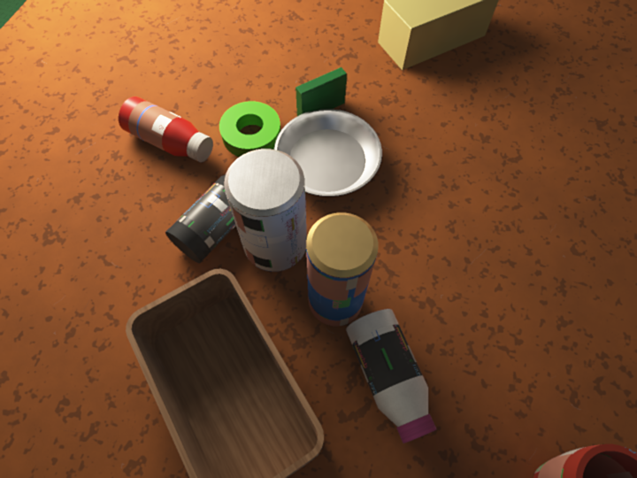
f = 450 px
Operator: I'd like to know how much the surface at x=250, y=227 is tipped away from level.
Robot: ~90°.
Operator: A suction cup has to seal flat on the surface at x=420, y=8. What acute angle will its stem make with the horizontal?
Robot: ~90°.
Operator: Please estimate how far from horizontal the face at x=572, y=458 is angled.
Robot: ~87°.
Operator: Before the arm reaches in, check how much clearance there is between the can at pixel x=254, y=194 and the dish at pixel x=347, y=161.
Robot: ~3 centimetres.
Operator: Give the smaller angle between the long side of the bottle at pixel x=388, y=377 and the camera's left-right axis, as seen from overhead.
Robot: ~69°.
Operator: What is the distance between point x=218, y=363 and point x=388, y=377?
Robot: ~16 centimetres.
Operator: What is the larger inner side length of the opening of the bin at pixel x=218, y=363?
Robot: ~16 centimetres.
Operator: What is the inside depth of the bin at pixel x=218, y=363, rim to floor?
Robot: ~6 centimetres.
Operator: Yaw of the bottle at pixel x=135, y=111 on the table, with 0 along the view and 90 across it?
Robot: ~61°.
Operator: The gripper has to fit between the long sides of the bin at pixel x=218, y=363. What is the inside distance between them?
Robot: ~9 centimetres.
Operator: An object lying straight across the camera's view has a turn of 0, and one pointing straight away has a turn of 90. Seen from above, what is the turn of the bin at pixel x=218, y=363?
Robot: ~58°.
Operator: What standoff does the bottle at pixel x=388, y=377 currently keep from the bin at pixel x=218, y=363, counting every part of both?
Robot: ~5 centimetres.
